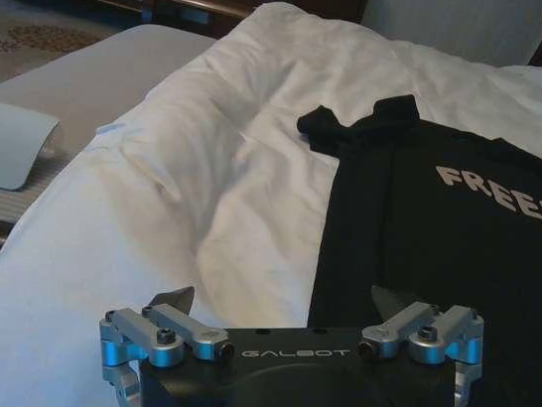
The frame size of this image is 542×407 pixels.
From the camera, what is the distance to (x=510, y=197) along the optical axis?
550 mm

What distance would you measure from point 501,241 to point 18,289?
0.474m

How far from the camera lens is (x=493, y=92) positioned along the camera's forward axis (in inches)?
44.80

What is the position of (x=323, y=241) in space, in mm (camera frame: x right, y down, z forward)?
(50, 37, 376)

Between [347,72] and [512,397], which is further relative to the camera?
[347,72]

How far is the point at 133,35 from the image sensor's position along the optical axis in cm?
139.5

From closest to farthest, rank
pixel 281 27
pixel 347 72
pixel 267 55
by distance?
pixel 267 55, pixel 347 72, pixel 281 27

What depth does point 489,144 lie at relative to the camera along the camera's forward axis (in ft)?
2.158

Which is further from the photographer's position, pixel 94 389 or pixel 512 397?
pixel 512 397

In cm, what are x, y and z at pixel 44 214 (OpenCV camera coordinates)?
(-17.0, 0.9, 28.9)

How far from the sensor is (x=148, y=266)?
0.868ft

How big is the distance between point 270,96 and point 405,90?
360mm

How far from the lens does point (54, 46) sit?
245.1 centimetres

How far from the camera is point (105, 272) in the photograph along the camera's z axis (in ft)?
0.833

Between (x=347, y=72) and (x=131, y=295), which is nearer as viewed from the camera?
(x=131, y=295)

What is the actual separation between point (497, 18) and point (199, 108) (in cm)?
368.7

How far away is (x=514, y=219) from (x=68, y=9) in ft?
12.059

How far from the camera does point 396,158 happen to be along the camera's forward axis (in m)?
0.553

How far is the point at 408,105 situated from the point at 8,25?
2941 mm

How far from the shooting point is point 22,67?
2.066 meters

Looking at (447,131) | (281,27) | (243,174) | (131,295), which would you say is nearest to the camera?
(131,295)

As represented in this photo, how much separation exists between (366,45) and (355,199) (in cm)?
95.7

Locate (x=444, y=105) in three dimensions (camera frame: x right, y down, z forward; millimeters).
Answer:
(382, -216, 868)
